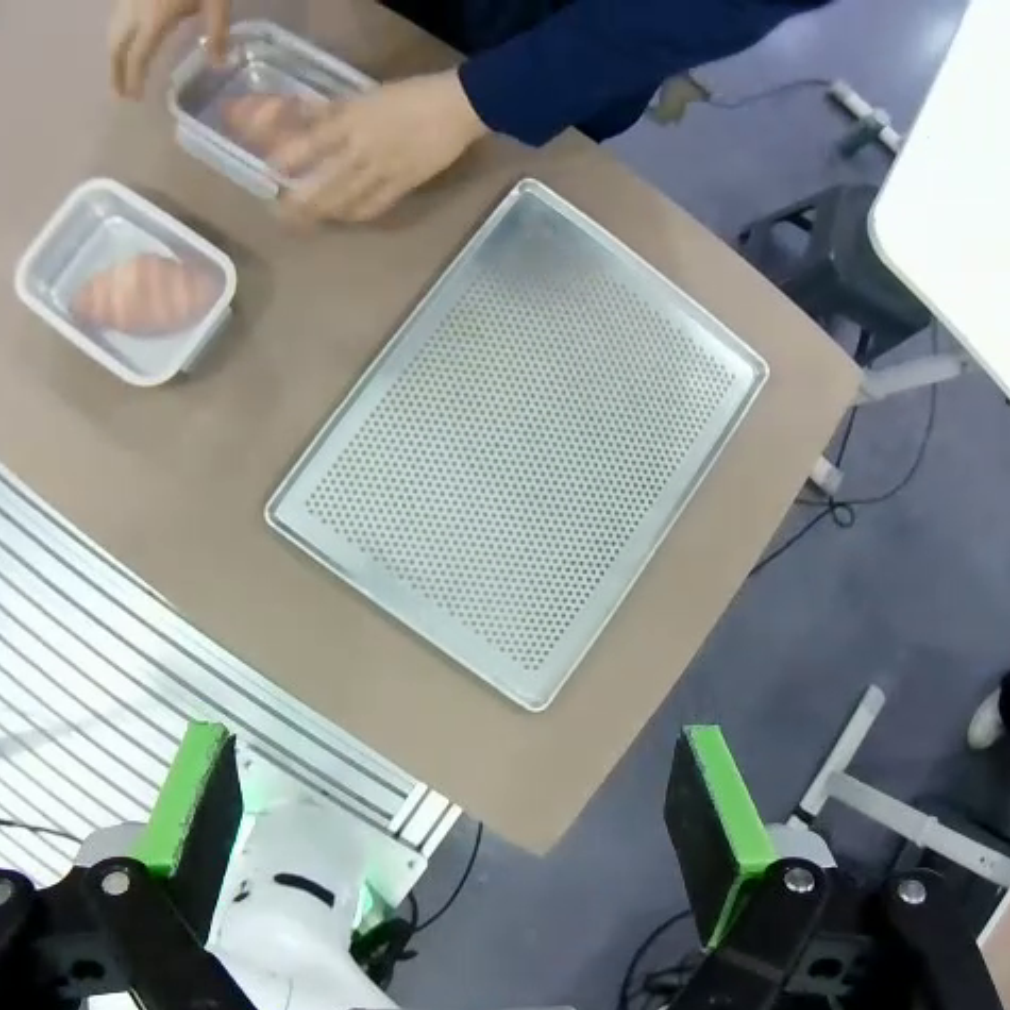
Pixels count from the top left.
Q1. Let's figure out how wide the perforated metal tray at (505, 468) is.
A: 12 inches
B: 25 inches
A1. A

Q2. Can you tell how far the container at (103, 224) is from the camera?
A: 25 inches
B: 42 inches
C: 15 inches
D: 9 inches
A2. A

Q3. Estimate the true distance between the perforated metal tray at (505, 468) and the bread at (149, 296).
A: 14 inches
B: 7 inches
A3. A

